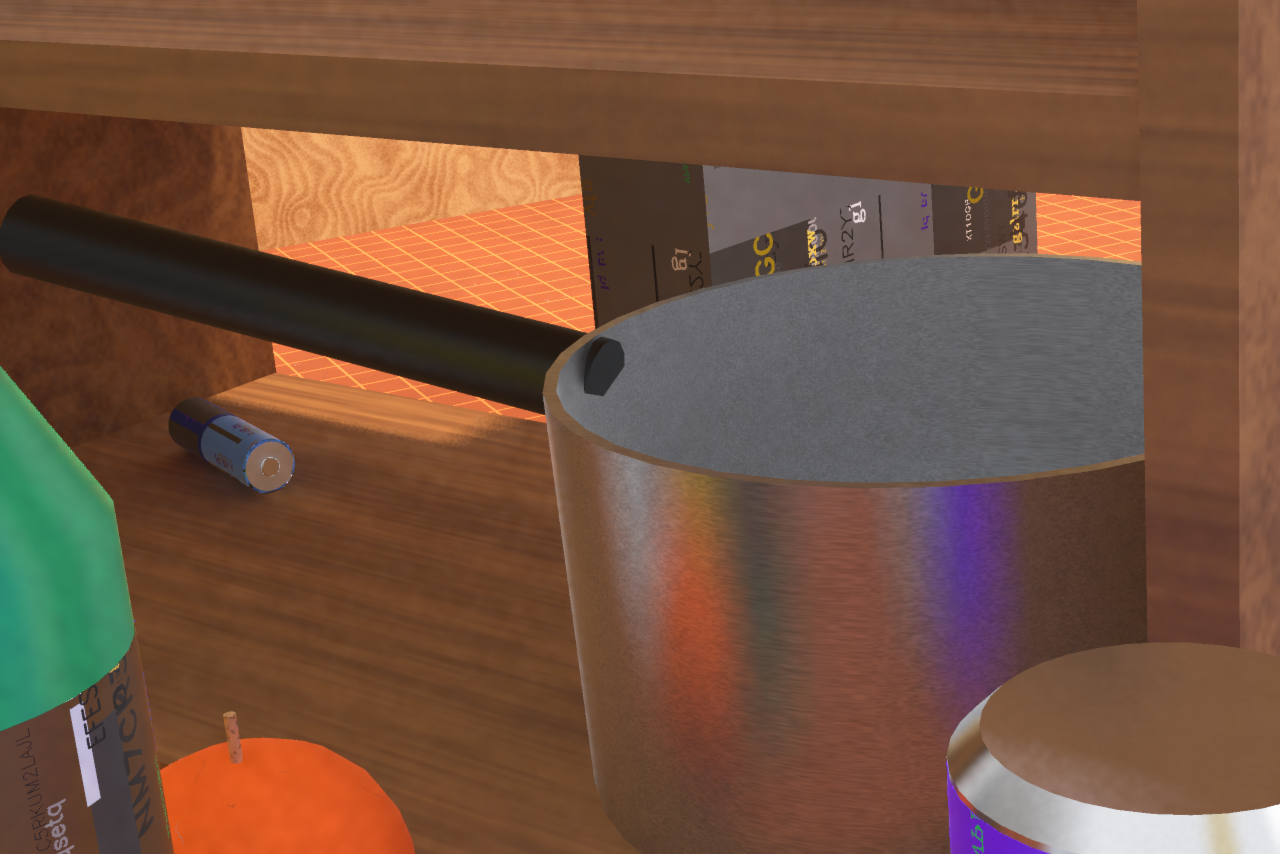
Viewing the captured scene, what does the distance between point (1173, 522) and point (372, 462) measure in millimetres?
443

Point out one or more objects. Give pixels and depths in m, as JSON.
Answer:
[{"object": "pot", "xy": [751, 588], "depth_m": 0.429}]

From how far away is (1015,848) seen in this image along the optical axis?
9.78 inches

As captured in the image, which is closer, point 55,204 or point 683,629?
point 683,629

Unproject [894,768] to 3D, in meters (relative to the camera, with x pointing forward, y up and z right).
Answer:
(0.431, -0.066, 0.049)

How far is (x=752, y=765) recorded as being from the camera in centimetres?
44.4

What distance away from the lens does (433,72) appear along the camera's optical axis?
0.414 m

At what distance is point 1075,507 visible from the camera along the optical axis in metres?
0.412

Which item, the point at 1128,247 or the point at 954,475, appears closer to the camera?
the point at 954,475

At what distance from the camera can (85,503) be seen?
33.5 cm

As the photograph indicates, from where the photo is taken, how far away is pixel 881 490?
411 mm

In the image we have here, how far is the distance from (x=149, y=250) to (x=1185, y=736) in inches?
14.54

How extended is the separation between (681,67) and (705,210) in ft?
1.105

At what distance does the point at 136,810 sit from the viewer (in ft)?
1.129

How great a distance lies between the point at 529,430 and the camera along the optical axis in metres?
0.766

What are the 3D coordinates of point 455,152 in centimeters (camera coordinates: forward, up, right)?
(115.8, 14.2, -9.6)

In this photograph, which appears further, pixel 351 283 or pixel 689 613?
pixel 351 283

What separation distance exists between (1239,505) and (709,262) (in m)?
0.404
